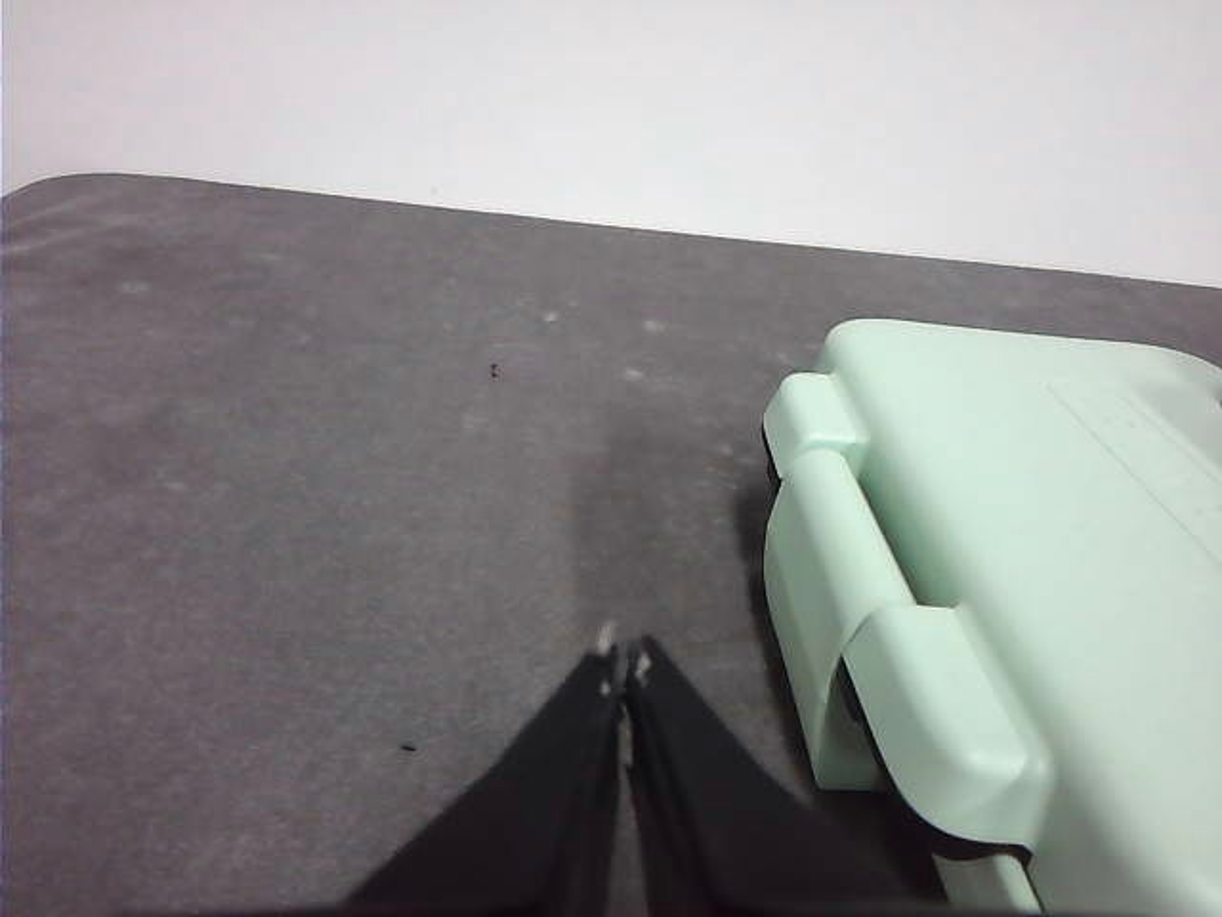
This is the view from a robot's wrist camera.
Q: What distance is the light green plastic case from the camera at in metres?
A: Approximately 0.22 m.
